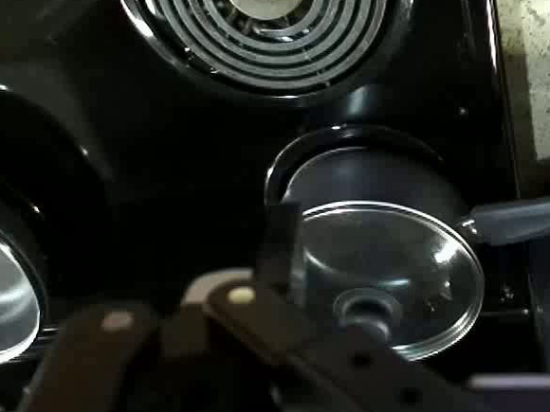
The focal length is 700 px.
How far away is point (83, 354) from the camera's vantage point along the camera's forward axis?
0.106 m

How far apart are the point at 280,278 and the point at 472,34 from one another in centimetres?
43.7

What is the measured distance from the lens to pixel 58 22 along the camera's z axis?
1.943ft

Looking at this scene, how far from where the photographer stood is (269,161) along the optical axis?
645 mm

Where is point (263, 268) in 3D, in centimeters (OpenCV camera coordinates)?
(-0.2, 1.2, 13.2)

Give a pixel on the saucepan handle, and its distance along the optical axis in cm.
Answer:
(541, 220), 51.1 cm

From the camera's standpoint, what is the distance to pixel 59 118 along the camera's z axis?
26.09 inches

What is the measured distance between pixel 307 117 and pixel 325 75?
2.18 inches

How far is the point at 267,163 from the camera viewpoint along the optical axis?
64.6cm

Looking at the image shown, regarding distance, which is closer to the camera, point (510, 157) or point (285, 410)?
point (285, 410)

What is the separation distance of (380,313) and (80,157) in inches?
12.80

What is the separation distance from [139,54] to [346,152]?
193 millimetres

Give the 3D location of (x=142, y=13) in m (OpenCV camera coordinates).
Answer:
(-0.103, -0.152, 0.557)

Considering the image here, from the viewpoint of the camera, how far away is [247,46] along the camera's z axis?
0.553 m

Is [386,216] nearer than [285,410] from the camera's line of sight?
No

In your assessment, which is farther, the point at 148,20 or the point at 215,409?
the point at 148,20

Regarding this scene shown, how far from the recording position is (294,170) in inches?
25.10

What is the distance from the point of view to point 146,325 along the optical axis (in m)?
0.112
